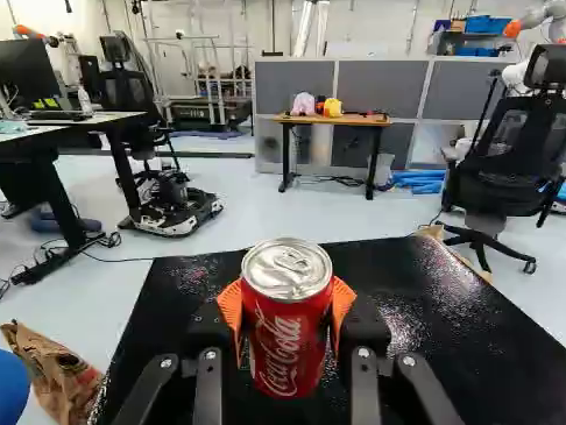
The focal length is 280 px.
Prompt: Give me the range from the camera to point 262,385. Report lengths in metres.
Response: About 0.20 m.

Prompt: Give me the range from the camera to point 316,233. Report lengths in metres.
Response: About 2.13 m.

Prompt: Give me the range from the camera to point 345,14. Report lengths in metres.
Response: About 6.26 m.

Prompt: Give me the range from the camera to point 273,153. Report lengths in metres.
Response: About 3.38 m.

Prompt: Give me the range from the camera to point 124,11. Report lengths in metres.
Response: About 6.90 m.

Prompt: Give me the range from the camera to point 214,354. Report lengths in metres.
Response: About 0.12 m.

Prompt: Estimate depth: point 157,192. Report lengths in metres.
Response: Somewhere near 2.20 m.

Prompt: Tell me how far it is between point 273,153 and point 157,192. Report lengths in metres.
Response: Close to 1.56 m.

